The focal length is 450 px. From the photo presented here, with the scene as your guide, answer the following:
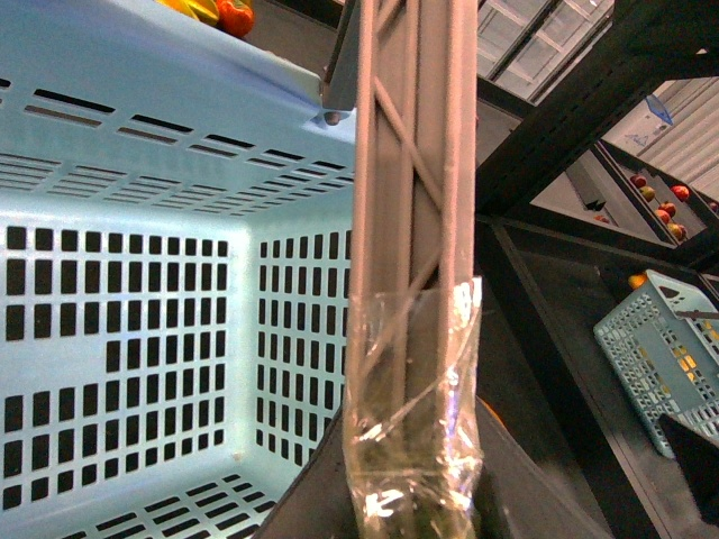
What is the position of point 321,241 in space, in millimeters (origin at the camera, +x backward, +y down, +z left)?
(-327, -24, 27)

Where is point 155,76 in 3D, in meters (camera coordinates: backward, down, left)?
(-0.135, -0.060, 0.062)

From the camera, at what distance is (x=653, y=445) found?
911 millimetres

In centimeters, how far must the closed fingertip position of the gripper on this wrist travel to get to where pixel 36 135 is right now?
16.0

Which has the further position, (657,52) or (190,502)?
(657,52)

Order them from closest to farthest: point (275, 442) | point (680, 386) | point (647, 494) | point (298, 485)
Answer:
point (298, 485) → point (275, 442) → point (647, 494) → point (680, 386)

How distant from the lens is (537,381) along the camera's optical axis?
2.764ft

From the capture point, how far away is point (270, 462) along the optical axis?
0.332 meters

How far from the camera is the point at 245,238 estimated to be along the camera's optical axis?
0.348 meters

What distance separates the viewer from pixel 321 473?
0.068m

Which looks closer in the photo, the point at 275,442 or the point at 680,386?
the point at 275,442

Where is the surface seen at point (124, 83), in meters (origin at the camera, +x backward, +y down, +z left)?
(-0.136, -0.059, 0.072)

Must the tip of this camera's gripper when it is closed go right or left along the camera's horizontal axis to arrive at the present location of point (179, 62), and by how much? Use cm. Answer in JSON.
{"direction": "left", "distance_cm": 6.4}

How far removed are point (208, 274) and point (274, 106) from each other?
0.217 m

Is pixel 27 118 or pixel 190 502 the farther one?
pixel 190 502

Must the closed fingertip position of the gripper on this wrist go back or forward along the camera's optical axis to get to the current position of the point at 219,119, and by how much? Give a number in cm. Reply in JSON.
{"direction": "forward", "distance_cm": 6.0}

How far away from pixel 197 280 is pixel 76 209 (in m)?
0.095

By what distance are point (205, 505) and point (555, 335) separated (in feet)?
2.395

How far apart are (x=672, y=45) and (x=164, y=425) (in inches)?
34.06

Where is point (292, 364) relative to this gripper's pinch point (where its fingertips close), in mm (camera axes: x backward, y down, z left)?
(-236, 49, 60)

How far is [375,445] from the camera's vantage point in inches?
2.72

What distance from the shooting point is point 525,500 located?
0.207 ft

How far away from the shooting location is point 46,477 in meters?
0.270

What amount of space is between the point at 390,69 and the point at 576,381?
852mm

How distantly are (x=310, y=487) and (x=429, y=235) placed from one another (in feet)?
0.134

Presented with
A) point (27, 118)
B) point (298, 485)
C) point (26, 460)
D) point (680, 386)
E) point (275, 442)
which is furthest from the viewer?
point (680, 386)

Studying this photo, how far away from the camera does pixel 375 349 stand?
2.59 inches
